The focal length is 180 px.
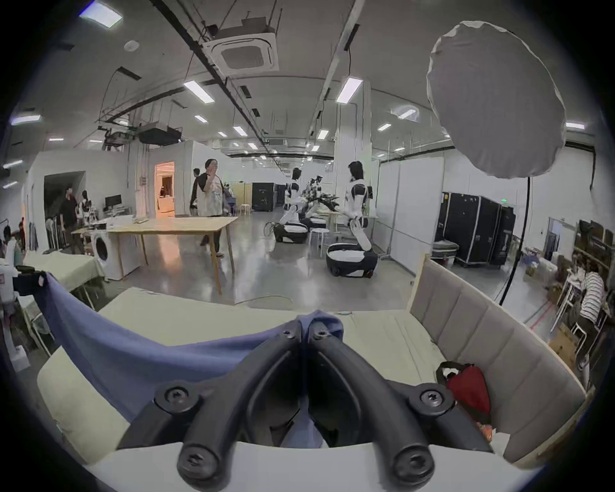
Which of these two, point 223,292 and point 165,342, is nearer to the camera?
point 165,342

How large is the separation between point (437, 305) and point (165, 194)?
8.60 metres

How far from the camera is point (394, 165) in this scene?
2.87 metres

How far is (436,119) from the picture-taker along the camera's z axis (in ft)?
16.20

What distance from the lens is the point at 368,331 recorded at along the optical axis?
2.735 ft

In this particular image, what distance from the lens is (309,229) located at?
13.517 ft

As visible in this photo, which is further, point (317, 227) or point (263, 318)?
point (317, 227)

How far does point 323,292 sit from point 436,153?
866.2cm

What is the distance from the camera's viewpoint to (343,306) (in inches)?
69.05

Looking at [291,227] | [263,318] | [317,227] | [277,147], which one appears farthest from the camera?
[277,147]

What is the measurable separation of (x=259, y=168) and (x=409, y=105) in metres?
6.63

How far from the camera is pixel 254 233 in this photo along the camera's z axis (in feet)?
14.61

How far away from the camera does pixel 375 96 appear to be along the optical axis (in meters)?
4.65

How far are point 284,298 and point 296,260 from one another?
1119 millimetres

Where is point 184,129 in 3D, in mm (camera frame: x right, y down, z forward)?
(-5479, -5189, 5787)

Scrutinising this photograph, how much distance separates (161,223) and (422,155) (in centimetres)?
1031.5

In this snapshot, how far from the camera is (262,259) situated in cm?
289.2

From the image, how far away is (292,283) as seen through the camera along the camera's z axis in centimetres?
218.4

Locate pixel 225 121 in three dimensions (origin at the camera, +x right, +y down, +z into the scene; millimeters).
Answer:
(-3562, -5409, 6190)

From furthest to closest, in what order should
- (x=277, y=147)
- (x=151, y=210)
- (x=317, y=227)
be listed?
1. (x=277, y=147)
2. (x=151, y=210)
3. (x=317, y=227)

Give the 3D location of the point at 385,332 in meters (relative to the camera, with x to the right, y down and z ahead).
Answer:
(0.398, 0.444, 0.812)

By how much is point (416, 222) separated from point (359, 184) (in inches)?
43.79
